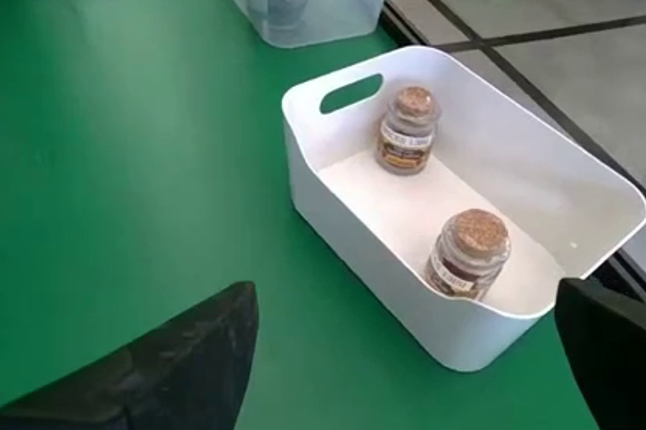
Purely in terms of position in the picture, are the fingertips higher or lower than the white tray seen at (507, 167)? Lower.
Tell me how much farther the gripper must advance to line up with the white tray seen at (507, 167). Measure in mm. Approximately 248 mm.
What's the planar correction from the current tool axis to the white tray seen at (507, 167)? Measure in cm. Right by 9.6 cm, down by 2.8 cm.
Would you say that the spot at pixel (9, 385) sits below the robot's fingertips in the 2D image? Yes.
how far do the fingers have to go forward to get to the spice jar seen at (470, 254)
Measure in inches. Approximately 6.2 in.
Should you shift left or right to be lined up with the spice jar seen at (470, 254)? Right.
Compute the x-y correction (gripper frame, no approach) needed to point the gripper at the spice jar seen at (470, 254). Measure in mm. Right by 53 mm, down by 55 mm.
